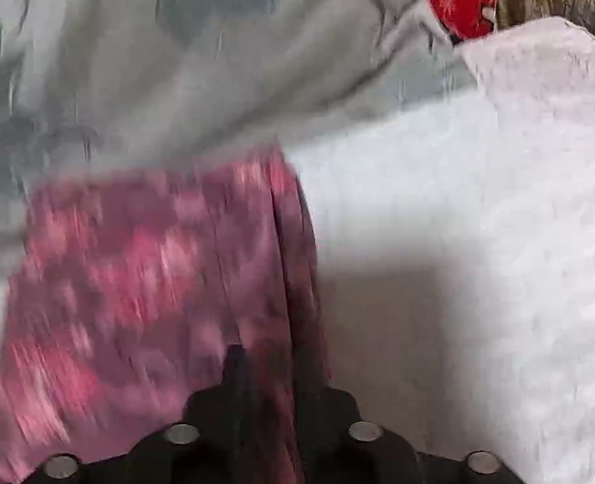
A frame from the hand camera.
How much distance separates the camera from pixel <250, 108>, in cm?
24.7cm
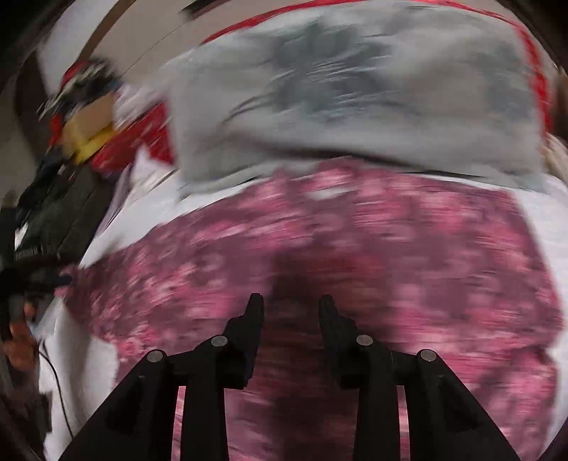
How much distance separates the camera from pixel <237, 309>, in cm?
16.5cm
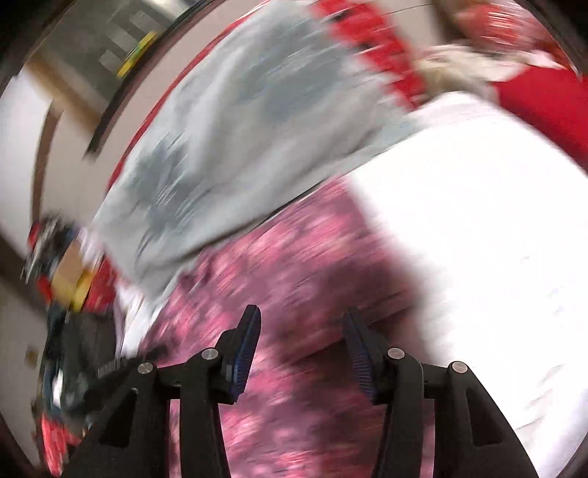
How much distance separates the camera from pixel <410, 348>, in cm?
13.2cm
